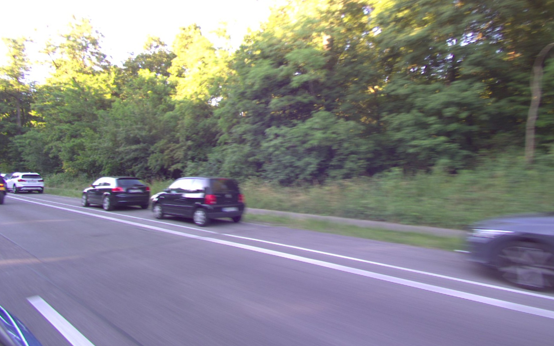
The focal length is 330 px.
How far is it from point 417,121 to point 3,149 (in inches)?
2432

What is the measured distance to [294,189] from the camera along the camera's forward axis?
53.6ft

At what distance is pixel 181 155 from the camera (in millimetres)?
23038

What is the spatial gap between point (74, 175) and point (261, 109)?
3121 cm

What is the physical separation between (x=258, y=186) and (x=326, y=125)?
4764 millimetres

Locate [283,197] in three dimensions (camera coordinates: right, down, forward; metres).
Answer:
(0.28, 1.13, 15.42)

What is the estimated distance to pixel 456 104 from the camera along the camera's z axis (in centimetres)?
1426

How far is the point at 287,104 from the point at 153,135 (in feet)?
40.3

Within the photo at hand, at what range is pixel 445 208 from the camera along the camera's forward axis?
416 inches

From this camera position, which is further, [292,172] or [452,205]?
[292,172]

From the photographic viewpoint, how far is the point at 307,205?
548 inches

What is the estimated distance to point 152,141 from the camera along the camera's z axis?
25.4m

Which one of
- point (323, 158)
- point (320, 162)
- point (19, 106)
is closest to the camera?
point (320, 162)

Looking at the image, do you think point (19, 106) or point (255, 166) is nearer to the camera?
point (255, 166)

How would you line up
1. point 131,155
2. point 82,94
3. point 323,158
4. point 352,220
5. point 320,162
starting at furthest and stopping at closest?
point 82,94 → point 131,155 → point 323,158 → point 320,162 → point 352,220

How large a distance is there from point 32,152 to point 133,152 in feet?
78.1

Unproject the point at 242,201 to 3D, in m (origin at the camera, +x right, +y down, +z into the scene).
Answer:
(-1.08, 0.85, 10.28)

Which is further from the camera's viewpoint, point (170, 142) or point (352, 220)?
point (170, 142)

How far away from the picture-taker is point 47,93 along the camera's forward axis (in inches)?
1710

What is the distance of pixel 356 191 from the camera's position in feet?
45.6

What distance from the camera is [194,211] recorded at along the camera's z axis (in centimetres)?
968

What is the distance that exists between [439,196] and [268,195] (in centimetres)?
752

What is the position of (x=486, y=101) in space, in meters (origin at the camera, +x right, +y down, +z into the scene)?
(9.20, -3.06, 14.35)
